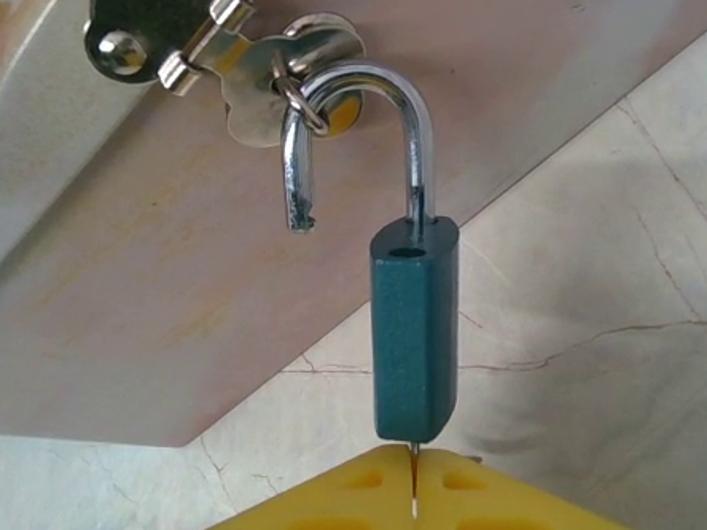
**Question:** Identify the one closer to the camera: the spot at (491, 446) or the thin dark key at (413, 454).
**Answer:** The thin dark key at (413, 454) is nearer the lens.

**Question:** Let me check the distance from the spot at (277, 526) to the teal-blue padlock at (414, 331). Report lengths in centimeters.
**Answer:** Roughly 2.8 cm in a straight line.

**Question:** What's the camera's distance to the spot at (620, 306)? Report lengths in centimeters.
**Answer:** It's roughly 10.3 cm from the lens.

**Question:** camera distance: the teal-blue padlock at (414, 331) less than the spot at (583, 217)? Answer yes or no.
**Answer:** yes

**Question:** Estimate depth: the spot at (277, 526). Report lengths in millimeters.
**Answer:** Looks like 71 mm.

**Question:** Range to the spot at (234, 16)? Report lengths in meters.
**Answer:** It's about 0.077 m away.

